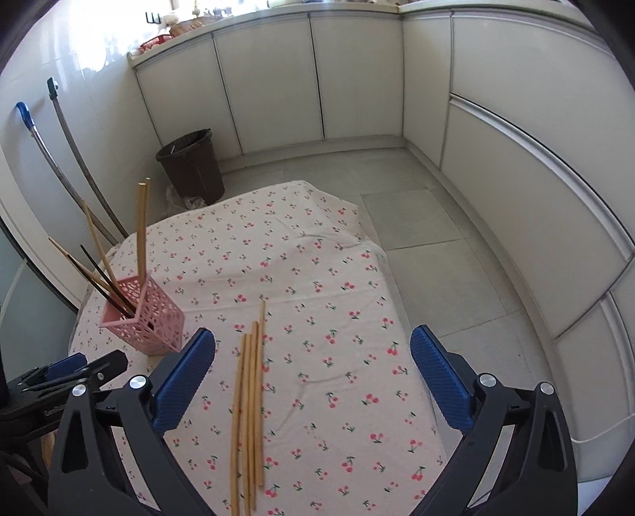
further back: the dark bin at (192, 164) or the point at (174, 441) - The dark bin at (192, 164)
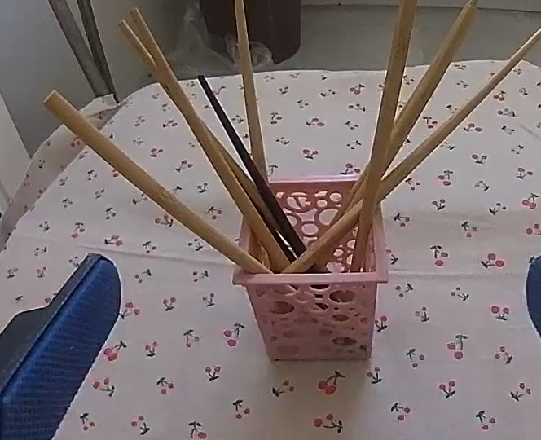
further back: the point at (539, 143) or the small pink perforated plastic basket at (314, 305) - The point at (539, 143)
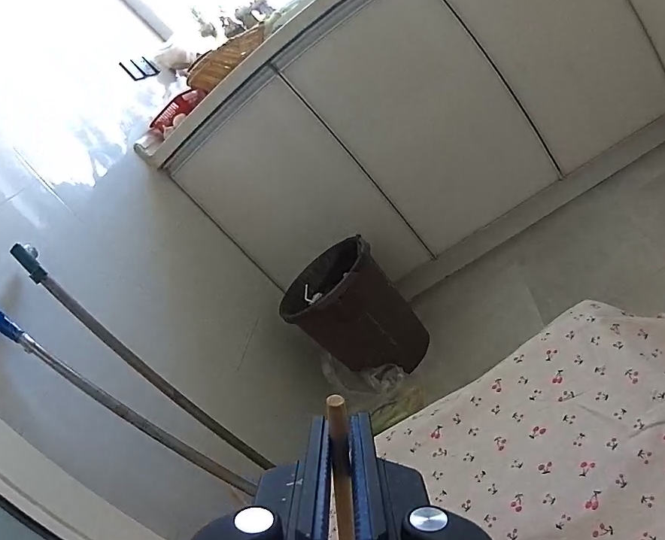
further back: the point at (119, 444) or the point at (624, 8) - The point at (624, 8)
